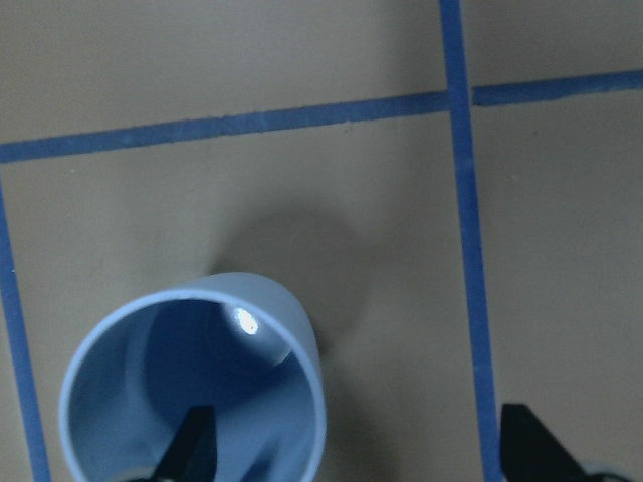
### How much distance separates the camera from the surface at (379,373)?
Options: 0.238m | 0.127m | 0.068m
0.238m

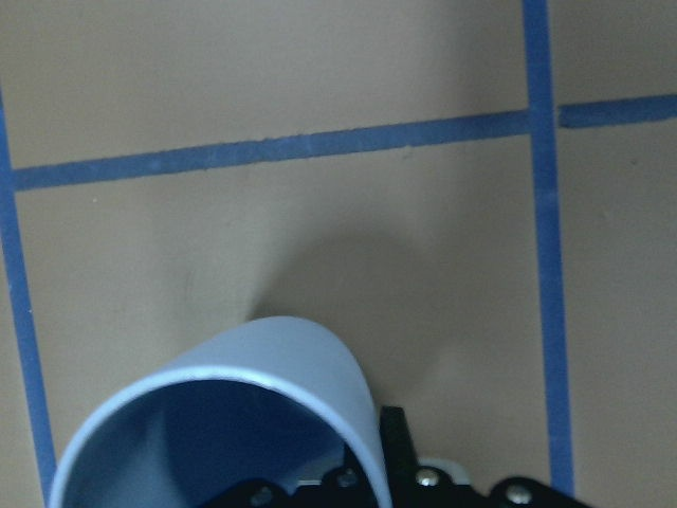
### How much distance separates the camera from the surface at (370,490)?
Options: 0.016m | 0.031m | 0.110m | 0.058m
0.110m

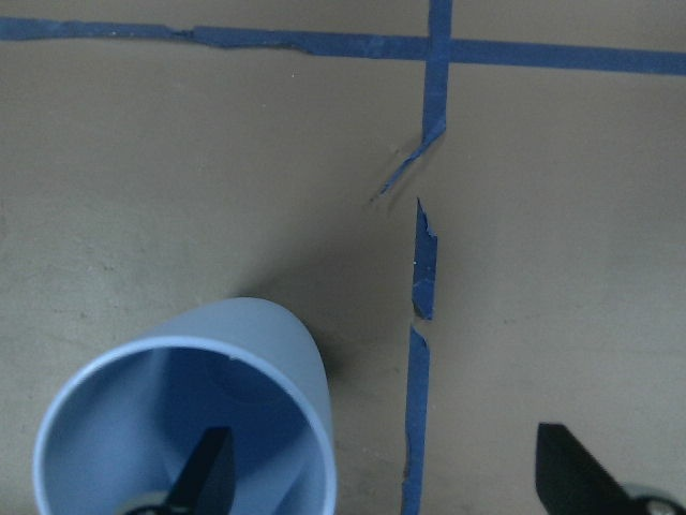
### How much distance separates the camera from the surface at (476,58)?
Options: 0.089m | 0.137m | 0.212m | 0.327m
0.212m

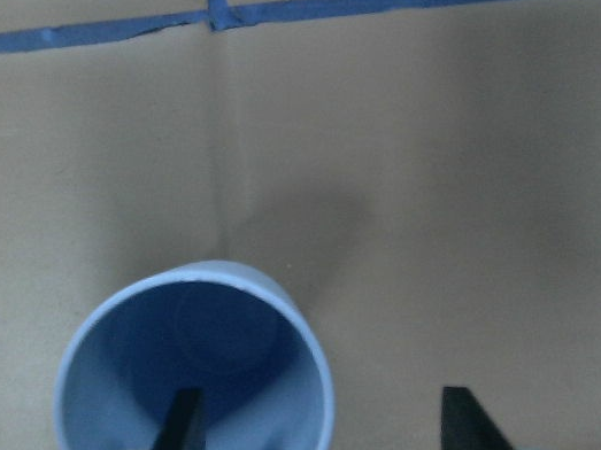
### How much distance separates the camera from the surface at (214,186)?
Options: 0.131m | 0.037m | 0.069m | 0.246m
0.246m

